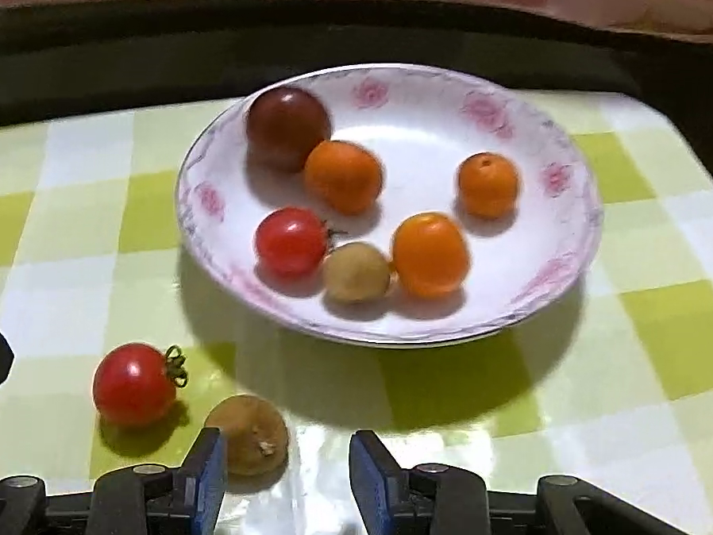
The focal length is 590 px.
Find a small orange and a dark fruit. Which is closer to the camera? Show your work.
Small orange: pixel (429, 248), depth ≈ 21.8 cm
Dark fruit: pixel (287, 119), depth ≈ 26.3 cm
Depths: 21.8 < 26.3
Answer: small orange
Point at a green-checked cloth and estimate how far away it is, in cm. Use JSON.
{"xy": [676, 384], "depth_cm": 20.3}
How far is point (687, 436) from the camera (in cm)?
18.7
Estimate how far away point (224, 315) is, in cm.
24.8
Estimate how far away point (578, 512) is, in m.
0.077
